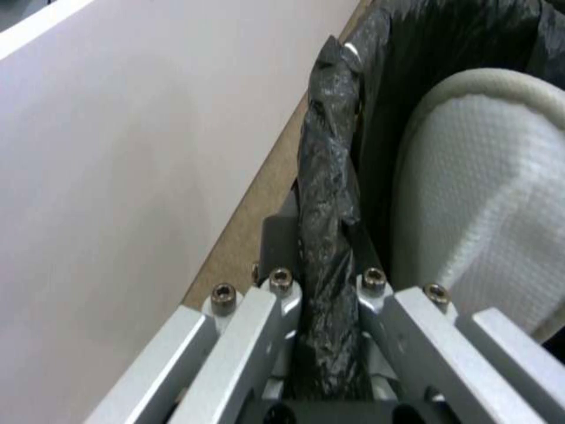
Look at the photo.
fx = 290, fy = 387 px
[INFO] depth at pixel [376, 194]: 0.19 metres.
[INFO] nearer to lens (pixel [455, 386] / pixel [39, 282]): Pixel [455, 386].
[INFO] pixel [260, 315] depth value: 0.08 metres.
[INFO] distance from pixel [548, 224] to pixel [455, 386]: 0.09 metres.
